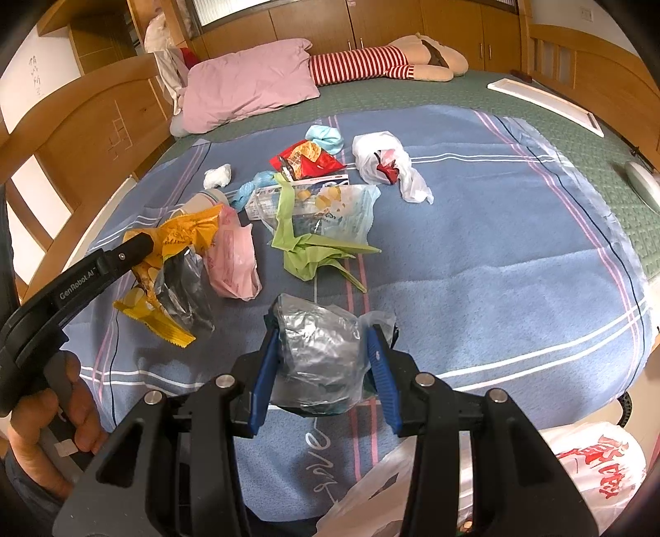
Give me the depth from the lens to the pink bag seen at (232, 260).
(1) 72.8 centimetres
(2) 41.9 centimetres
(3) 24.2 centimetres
(3) 24.2 centimetres

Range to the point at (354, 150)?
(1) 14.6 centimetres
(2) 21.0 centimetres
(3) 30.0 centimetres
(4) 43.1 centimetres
(3) 30.0 centimetres

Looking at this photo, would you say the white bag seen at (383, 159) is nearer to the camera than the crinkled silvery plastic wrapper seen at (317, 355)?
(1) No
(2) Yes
(1) No

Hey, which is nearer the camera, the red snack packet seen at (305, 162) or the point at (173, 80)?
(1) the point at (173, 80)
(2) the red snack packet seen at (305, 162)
(2) the red snack packet seen at (305, 162)

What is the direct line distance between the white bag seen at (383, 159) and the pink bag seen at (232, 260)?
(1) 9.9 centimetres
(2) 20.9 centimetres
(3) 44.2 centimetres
(2) 20.9 centimetres

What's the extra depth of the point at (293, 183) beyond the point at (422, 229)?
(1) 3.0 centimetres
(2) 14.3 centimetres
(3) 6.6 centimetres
(3) 6.6 centimetres

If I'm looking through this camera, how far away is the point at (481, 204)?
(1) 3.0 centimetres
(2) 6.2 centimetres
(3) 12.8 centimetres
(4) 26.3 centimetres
(4) 26.3 centimetres

